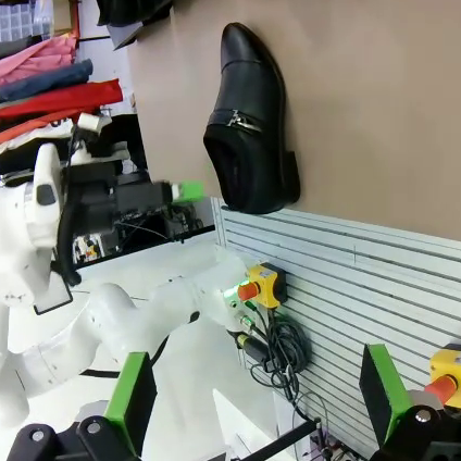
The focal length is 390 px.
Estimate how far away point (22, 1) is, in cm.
390.5
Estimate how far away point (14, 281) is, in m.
0.441
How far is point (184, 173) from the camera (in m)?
0.849
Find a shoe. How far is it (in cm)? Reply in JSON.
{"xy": [254, 165], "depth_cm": 48.7}
